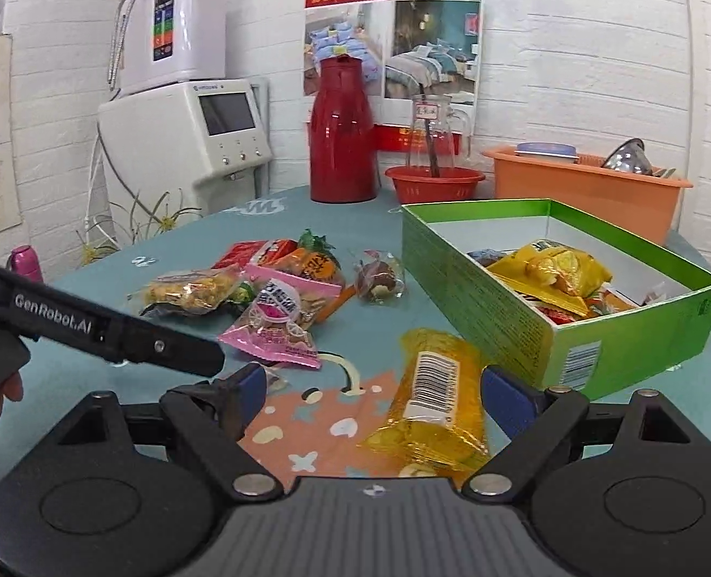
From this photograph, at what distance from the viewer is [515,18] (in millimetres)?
601

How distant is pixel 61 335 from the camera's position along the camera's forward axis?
11.3 cm

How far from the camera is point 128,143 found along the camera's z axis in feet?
2.75

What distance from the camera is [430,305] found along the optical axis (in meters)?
0.37

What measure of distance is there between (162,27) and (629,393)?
104.2 cm

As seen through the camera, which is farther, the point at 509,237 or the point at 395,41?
the point at 395,41

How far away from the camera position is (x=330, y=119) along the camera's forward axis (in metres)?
0.72

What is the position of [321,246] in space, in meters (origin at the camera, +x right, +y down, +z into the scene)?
(-0.039, -0.047, 0.456)

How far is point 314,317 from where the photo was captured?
309 millimetres

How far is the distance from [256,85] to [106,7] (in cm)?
61.7

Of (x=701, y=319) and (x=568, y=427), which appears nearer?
(x=568, y=427)

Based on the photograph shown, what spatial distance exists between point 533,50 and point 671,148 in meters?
0.33

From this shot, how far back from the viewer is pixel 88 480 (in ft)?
0.17

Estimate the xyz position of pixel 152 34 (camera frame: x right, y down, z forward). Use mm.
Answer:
(-490, -589, 721)

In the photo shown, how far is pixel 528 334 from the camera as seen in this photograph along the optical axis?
0.22 m

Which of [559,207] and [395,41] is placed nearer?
[559,207]

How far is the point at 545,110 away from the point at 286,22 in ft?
2.04
